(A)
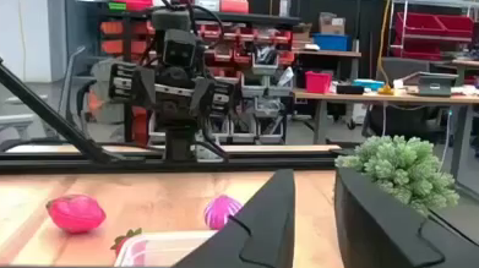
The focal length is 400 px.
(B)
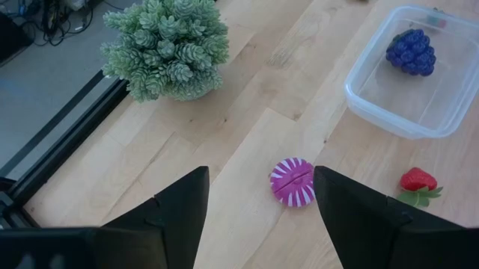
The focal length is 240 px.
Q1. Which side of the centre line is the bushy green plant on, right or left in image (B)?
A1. left

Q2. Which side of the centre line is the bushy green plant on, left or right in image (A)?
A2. right

